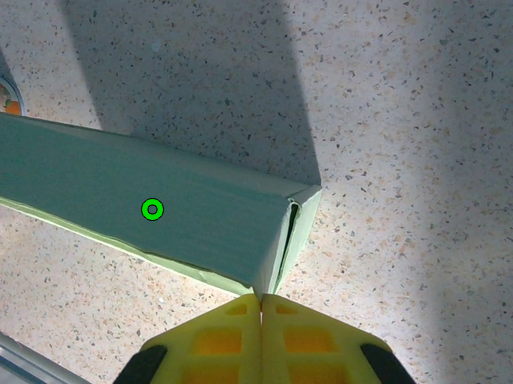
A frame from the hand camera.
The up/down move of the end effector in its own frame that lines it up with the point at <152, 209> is 12 mm up.
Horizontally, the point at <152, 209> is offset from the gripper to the left.
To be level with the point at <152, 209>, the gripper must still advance 41 mm.
